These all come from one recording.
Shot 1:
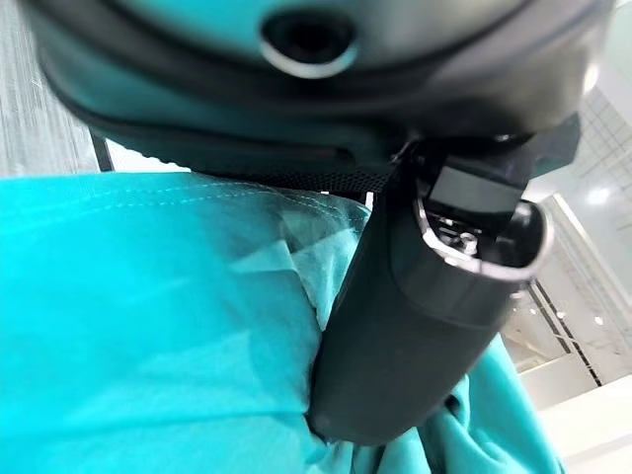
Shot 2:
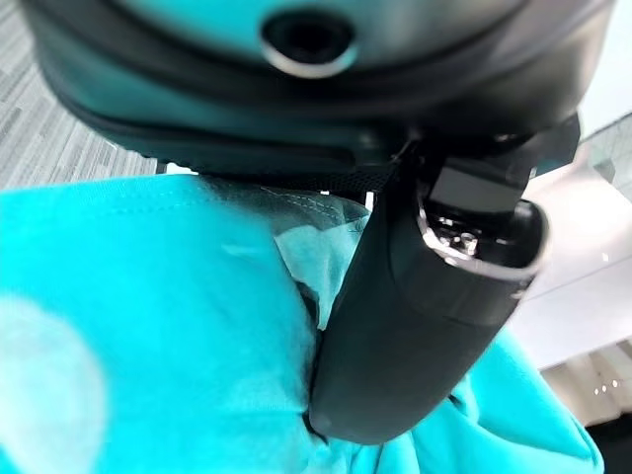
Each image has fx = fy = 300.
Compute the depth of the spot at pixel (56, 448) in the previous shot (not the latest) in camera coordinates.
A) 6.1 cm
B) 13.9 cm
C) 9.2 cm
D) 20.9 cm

A

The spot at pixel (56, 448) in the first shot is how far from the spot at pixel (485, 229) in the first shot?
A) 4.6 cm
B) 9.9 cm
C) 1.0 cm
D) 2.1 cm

B

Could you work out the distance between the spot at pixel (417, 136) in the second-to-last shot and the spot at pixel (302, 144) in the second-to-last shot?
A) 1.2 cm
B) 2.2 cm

B

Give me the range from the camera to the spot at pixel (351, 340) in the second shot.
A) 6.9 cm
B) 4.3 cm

A

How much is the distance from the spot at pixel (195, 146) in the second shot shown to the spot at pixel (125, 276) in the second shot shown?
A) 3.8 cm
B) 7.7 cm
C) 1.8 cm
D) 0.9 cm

A

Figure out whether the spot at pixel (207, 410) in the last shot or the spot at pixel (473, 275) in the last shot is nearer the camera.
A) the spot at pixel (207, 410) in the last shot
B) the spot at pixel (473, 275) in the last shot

B

